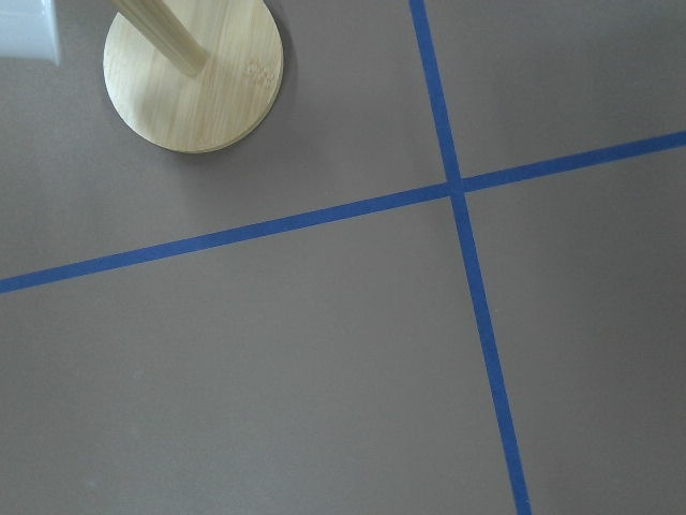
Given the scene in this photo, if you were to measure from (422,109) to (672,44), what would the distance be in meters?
0.17

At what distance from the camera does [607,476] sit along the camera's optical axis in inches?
13.41

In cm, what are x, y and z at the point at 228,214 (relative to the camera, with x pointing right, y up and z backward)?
(-8.2, 3.3, -35.5)

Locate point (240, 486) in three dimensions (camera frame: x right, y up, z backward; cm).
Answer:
(-7.3, -16.1, -35.6)

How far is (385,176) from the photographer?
0.35 m

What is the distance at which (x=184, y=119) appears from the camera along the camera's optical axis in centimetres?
34.4

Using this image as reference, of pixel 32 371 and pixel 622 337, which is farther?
pixel 32 371

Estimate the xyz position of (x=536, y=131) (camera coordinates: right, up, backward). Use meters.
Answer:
(0.132, 0.089, -0.342)

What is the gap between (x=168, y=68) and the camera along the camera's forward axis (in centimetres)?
34.4

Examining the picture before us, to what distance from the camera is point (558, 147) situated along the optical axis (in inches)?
13.44

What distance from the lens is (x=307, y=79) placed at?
351 mm

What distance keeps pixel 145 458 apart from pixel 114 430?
0.099 feet

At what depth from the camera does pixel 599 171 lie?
0.34 m

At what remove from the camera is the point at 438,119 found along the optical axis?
346 mm

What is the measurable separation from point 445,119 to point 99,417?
0.33 m

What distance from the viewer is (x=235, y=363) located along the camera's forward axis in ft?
1.17

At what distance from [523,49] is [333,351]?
24.6 centimetres

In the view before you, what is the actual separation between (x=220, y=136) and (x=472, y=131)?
0.17 meters

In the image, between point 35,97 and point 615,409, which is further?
point 35,97
